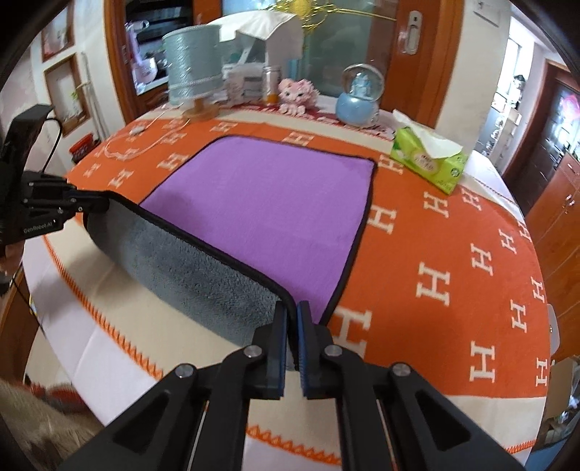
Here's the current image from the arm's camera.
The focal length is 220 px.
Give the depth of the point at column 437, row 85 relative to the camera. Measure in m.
0.408 m
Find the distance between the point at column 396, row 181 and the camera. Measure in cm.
31.1 cm
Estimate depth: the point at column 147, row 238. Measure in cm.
17.1 cm
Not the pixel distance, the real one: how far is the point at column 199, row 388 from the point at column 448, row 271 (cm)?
27.1 cm
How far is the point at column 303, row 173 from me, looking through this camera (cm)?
29.8 cm
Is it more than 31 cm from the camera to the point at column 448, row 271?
no
